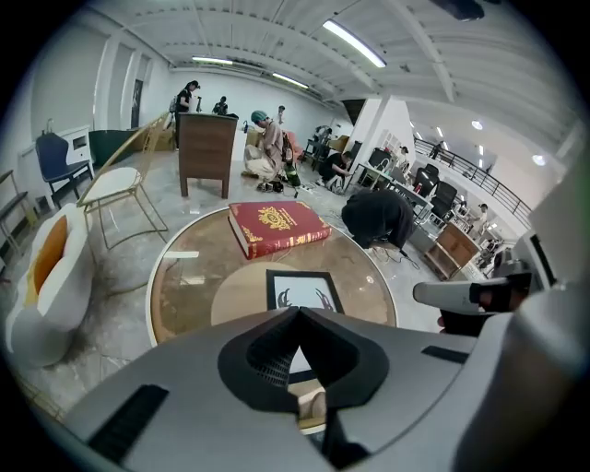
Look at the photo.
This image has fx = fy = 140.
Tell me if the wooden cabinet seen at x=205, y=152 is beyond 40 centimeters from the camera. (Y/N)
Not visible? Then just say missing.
Y
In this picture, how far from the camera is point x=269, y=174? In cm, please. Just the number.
179.9
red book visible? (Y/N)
Y
